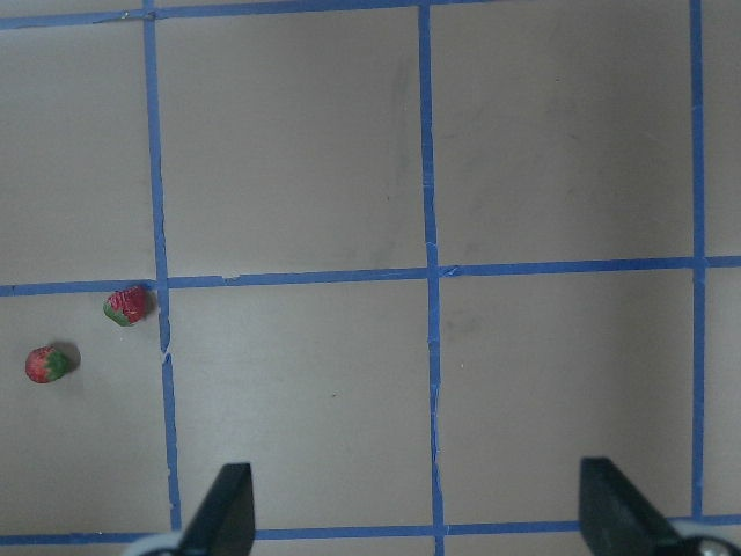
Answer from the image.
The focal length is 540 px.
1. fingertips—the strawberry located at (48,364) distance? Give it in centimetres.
42.2
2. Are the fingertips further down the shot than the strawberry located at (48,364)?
yes
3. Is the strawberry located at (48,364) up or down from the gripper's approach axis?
down
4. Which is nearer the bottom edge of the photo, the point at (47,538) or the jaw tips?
the point at (47,538)
